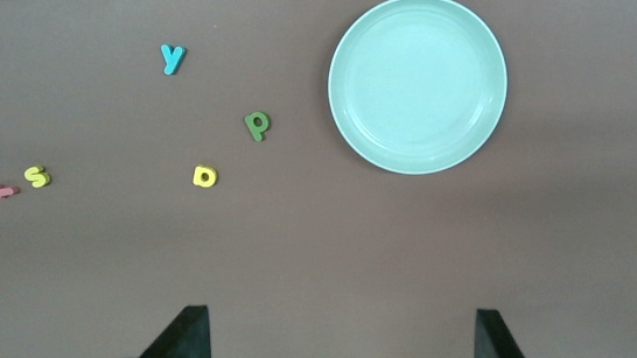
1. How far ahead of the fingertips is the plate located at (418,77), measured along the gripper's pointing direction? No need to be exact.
The plate located at (418,77) is 37 cm ahead.
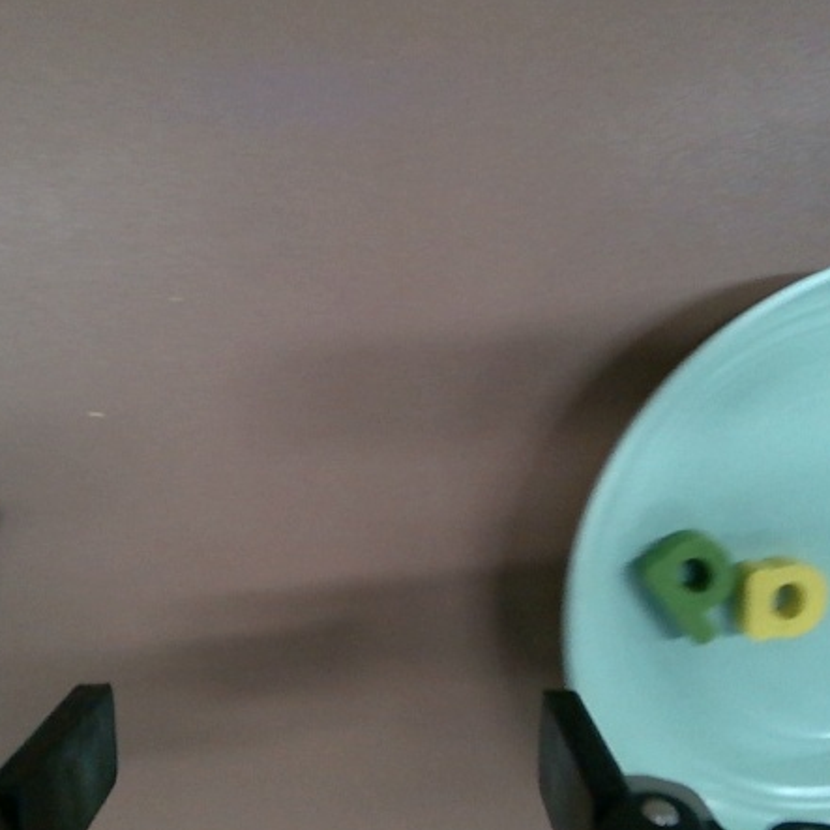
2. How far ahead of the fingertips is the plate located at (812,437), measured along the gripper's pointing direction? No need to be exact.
The plate located at (812,437) is 6 cm ahead.
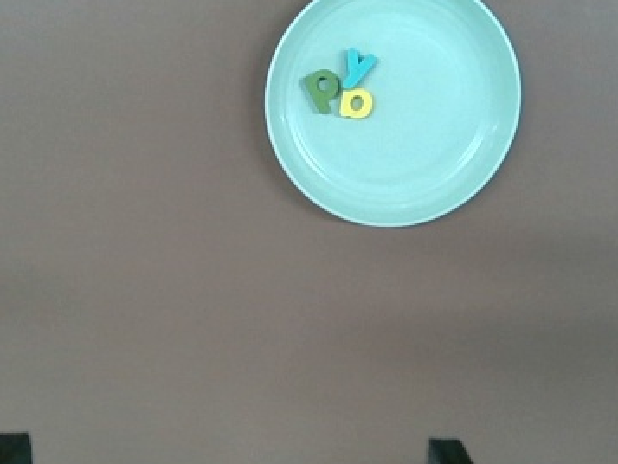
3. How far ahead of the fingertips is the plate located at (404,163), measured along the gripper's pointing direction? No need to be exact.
The plate located at (404,163) is 40 cm ahead.
